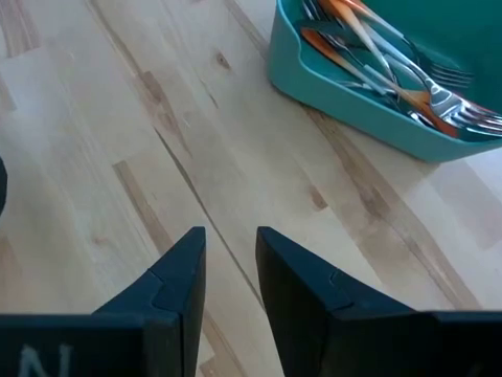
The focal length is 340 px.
L/R of the green tray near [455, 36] w.r.t. gripper: right
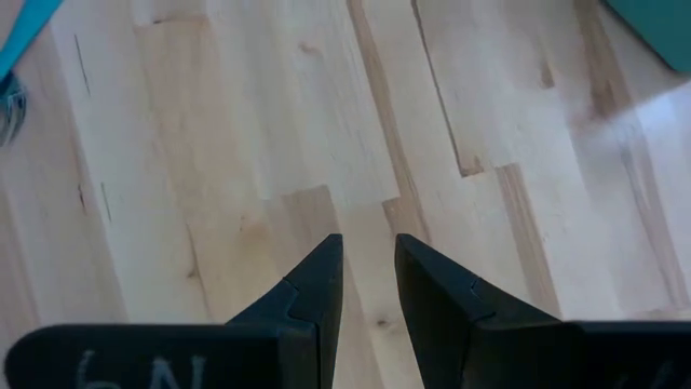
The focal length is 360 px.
L/R of the teal handle near [19, 42] w.r.t. gripper: left
